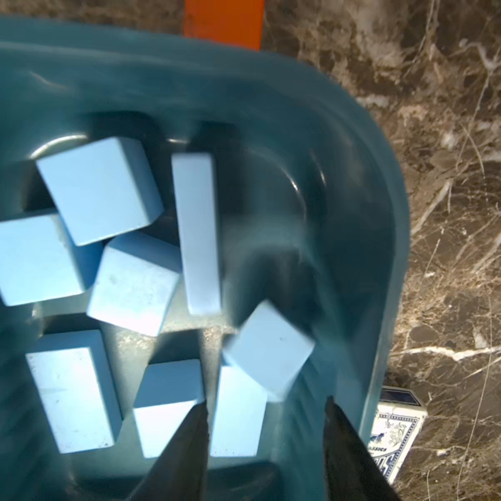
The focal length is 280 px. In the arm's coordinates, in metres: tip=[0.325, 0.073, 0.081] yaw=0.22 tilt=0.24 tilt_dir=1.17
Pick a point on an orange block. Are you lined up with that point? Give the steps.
Orange block: at (228, 21)
Spot straight below the gripper: (253, 351)
Gap right in the image ≈ -0.007 m
Gap up in the image ≈ 0.126 m
Image right, in the arm's axes = (cos(yaw), sin(yaw)) = (cos(0.22), sin(0.22)) = (0.976, 0.218)
Image up, in the arm's axes = (-sin(yaw), cos(yaw)) = (-0.218, 0.976)
Move = gap right × image right + gap up × image up = -0.007 × (0.976, 0.218) + 0.126 × (-0.218, 0.976) = (-0.034, 0.121) m
Target = tip + move = (0.325, 0.073) + (-0.034, 0.121) = (0.291, 0.194) m
Distance to move = √((-0.034)² + 0.121²) = 0.126 m
Lined up (within 0.02 m)? 0.126 ≥ 0.02, so no
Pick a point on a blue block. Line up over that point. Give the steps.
Blue block: at (97, 178)
Spot straight below the gripper: (253, 351)
Gap right in the image ≈ -0.055 m
Gap up in the image ≈ 0.073 m
Image right, in the arm's axes = (cos(yaw), sin(yaw)) = (cos(0.22), sin(0.22)) = (0.976, 0.218)
Image up, in the arm's axes = (-sin(yaw), cos(yaw)) = (-0.218, 0.976)
Move = gap right × image right + gap up × image up = -0.055 × (0.976, 0.218) + 0.073 × (-0.218, 0.976) = (-0.070, 0.059) m
Target = tip + move = (0.325, 0.073) + (-0.070, 0.059) = (0.255, 0.132) m
Distance to move = √((-0.070)² + 0.059²) = 0.092 m
Lined up to begin with (within 0.02 m)? 0.092 ≥ 0.02, so no
